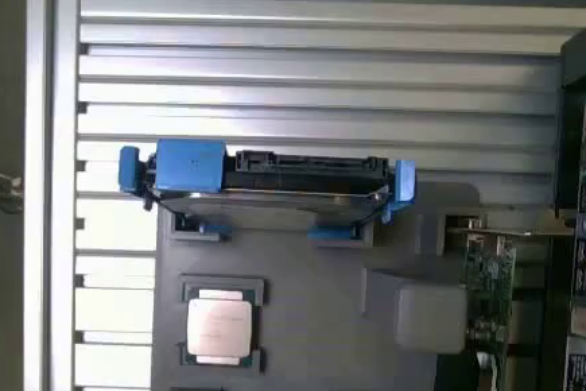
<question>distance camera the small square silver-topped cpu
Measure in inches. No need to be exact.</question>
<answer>14 in or so.</answer>
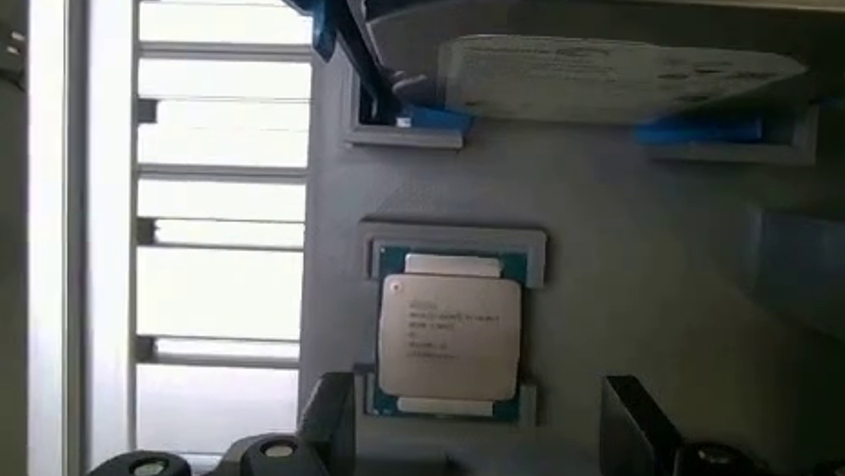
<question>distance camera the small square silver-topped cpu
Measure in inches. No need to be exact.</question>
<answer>8 in or so.</answer>
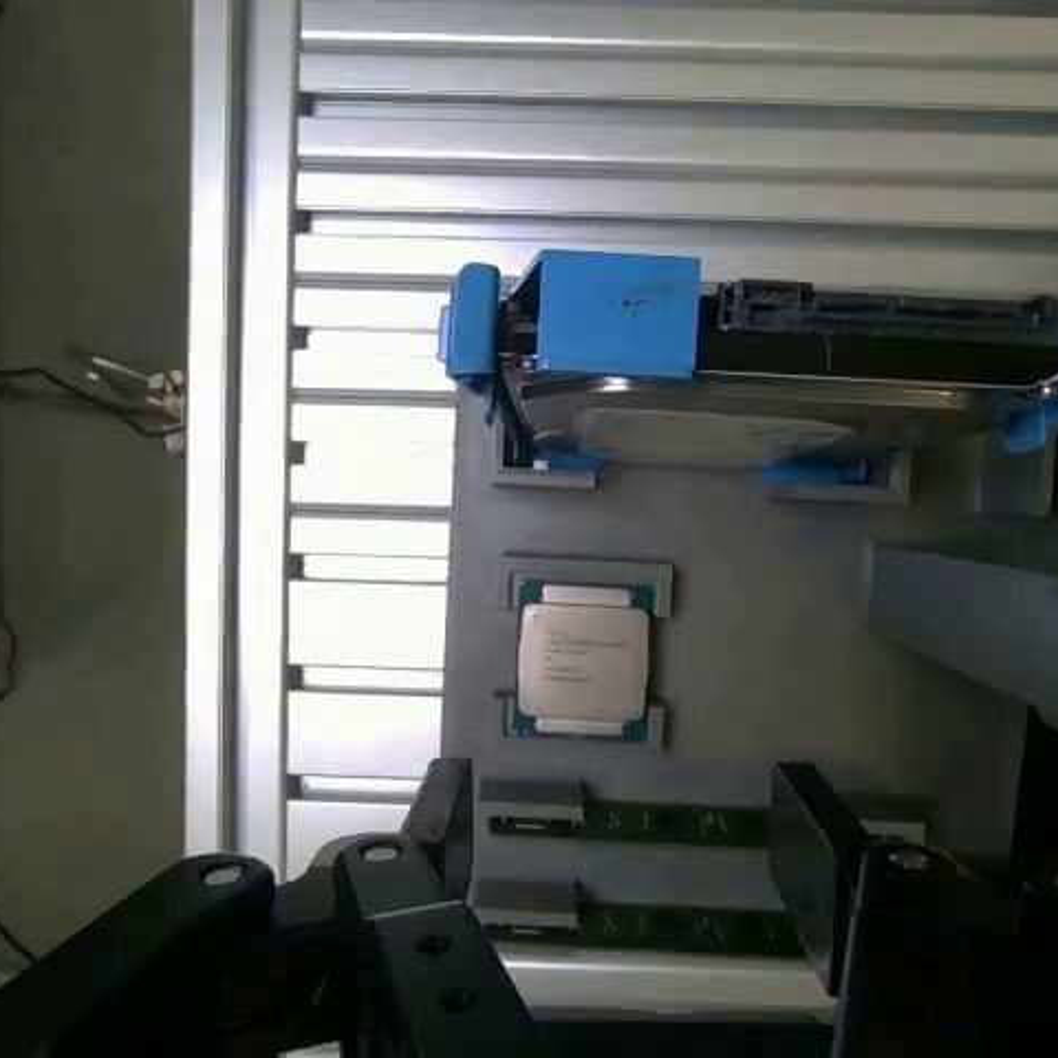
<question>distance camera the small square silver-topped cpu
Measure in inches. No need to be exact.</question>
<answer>11 in or so.</answer>
